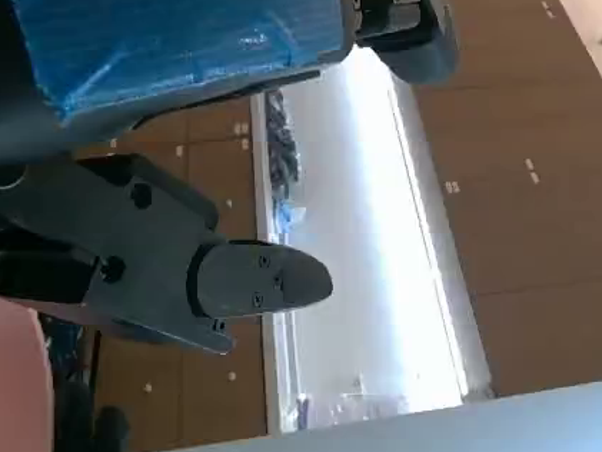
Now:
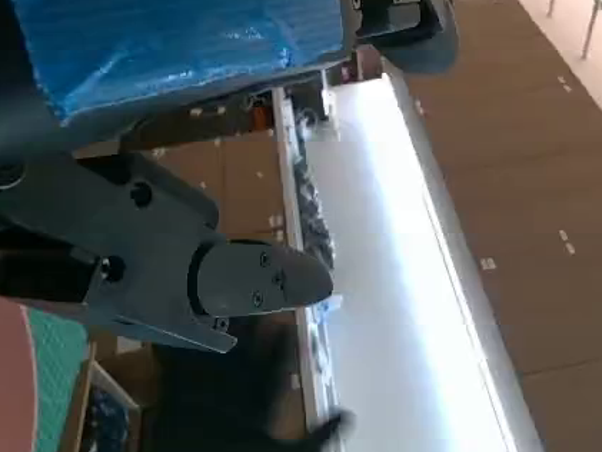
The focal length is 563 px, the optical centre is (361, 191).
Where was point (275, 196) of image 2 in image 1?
[242, 107]
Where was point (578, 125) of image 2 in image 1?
[556, 54]
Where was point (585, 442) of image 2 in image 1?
[527, 362]
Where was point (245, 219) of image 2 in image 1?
[210, 125]
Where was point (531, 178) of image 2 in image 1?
[503, 104]
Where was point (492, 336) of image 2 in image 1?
[449, 258]
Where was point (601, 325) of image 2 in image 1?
[555, 254]
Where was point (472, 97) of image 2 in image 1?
[453, 16]
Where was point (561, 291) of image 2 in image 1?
[520, 219]
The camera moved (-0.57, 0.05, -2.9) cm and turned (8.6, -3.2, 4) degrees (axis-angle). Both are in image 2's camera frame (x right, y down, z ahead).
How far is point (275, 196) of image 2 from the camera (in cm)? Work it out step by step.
Same point in image 1: (242, 107)
Lens distortion: small
Corrected for the turn = (242, 107) rotated by (-8.6, 3.2, -4) degrees = (273, 200)
Parallax in y = 200 − 196 = 4 px, too small to triangulate
Estimated depth ≈ 249.1 cm
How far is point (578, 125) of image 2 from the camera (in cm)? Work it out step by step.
Same point in image 1: (556, 54)
Lens distortion: small
Corrected for the turn = (556, 54) rotated by (-8.6, 3.2, -4) degrees = (579, 125)
Parallax in x = 579 − 578 = 1 px, too small to triangulate
Estimated depth ≈ 245.1 cm
